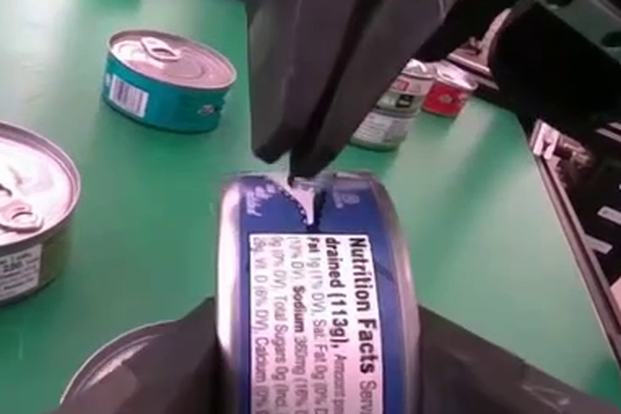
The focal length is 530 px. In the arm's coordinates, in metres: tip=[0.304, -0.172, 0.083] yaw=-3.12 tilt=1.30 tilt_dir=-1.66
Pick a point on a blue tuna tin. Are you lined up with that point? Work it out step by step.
Blue tuna tin: pixel (316, 343)
Going straight down, the gripper lands at: (308, 318)
Gap right in the picture ≈ -0.007 m
Gap up in the picture ≈ -0.021 m
Picture right, in the arm's axes = (cos(yaw), sin(yaw)) = (cos(-3.12), sin(-3.12)) = (-1.000, -0.022)
Picture up, in the arm's axes = (-sin(yaw), cos(yaw)) = (0.022, -1.000)
Move = gap right · picture right + gap up · picture up = -0.007 · (-1.000, -0.022) + (-0.021) · (0.022, -1.000) = (0.007, 0.021) m
Goal = tip + move = (0.304, -0.172) + (0.007, 0.021) = (0.311, -0.151) m
Distance to move = √(0.007² + 0.021²) = 0.022 m
Lined up (within 0.02 m)? 0.022 ≥ 0.02, so no
